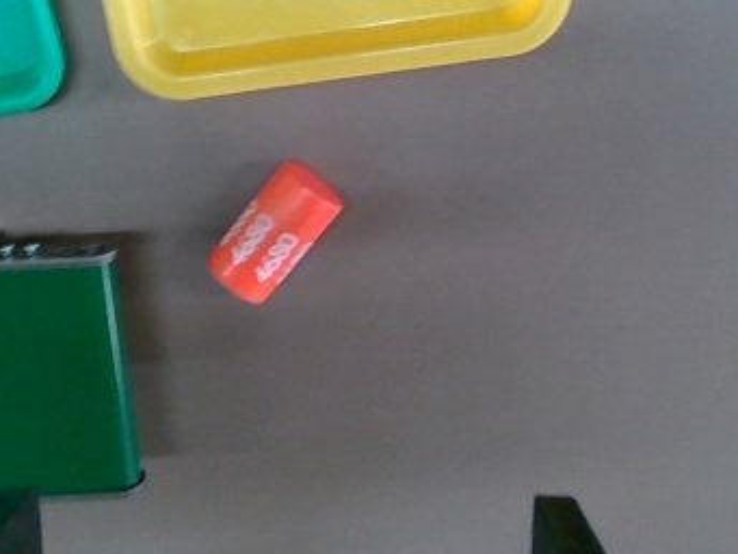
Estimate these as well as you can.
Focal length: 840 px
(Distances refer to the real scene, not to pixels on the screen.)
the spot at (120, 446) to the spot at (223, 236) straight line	144 millimetres
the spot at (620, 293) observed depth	574 millimetres
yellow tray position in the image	(304, 46)
